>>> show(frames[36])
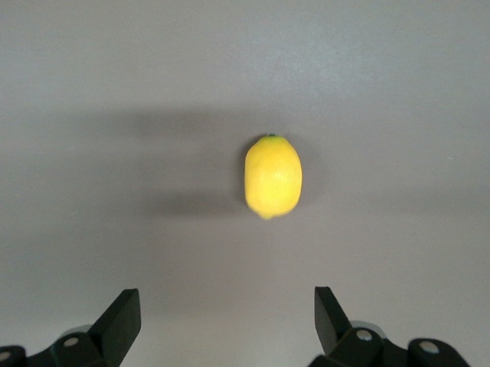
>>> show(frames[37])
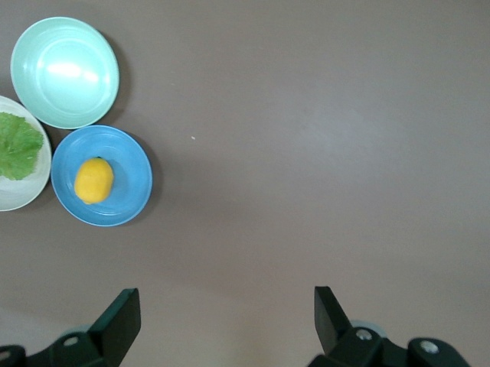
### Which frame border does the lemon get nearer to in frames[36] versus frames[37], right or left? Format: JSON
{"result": "right"}

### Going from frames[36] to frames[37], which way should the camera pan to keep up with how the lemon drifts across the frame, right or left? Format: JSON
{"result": "left"}

